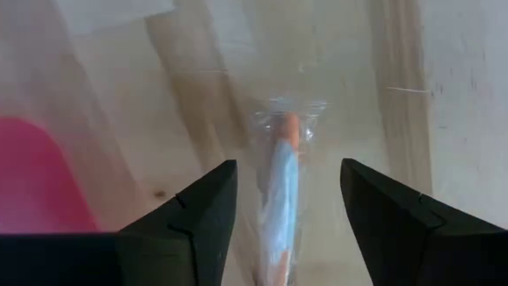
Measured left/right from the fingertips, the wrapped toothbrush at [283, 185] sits 0.004 meters left.
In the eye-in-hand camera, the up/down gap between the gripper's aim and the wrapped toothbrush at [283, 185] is 0.012 meters down.
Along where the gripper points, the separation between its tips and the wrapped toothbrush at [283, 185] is 0.012 meters.
